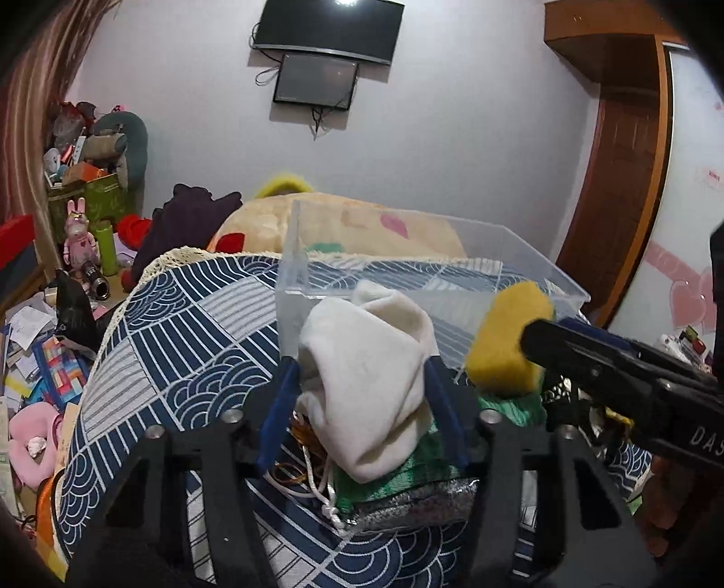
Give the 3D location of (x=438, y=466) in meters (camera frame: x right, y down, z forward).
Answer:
(0.032, 0.075, 0.099)

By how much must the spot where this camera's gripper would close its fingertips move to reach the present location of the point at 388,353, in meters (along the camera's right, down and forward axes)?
(0.010, -0.011, -0.026)

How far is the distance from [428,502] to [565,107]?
2.468 m

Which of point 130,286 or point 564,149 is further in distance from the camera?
point 564,149

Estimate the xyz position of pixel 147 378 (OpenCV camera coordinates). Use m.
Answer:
(-0.154, 0.062, 0.149)

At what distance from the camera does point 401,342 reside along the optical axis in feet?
0.354

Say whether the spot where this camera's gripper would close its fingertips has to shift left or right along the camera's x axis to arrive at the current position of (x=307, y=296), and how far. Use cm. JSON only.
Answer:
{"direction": "left", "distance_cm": 2.7}

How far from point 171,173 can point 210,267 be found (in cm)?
147.5

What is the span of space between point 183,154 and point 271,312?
1.536 m

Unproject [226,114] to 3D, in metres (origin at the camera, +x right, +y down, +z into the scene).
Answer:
(-0.727, -0.947, 1.131)

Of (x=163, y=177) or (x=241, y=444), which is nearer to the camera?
(x=241, y=444)

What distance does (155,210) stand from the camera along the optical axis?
2.434 ft

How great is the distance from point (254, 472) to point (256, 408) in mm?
22

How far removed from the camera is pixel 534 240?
6.290 feet

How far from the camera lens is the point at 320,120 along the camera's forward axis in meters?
1.263

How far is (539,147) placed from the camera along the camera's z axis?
4.918ft

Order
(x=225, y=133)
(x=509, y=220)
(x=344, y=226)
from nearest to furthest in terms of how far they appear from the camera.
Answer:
1. (x=344, y=226)
2. (x=225, y=133)
3. (x=509, y=220)

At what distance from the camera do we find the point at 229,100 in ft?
3.576

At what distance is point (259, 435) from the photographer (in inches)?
2.67

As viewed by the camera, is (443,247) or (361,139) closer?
(443,247)

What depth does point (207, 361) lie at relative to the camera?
17.6 cm

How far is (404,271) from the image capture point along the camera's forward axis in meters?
0.325

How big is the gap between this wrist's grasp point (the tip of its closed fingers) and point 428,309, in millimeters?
54

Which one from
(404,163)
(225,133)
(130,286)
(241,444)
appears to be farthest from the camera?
(404,163)

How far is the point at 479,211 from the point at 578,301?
1.733m

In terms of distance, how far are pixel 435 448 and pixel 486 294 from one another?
0.097m

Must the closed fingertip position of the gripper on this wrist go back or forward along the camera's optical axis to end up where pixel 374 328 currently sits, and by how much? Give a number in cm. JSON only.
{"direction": "back", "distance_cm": 2.2}
